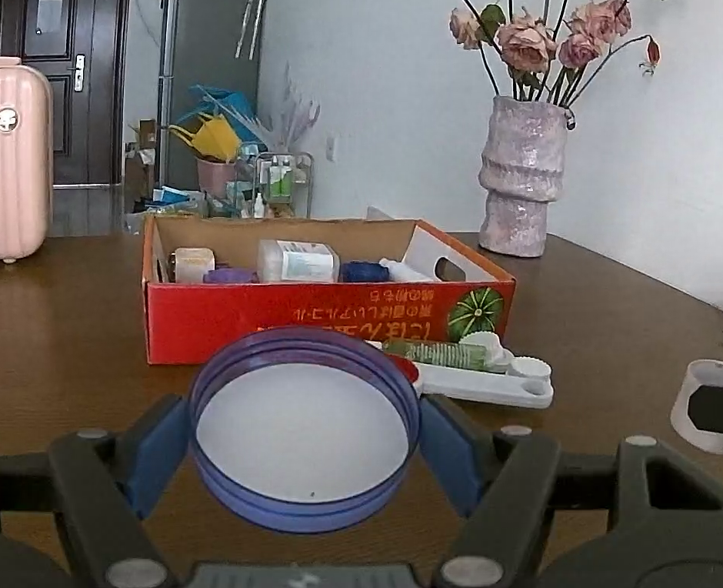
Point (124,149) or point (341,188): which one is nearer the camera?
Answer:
point (341,188)
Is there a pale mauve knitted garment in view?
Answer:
no
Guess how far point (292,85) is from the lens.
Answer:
approximately 2.6 m
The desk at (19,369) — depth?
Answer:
approximately 0.4 m
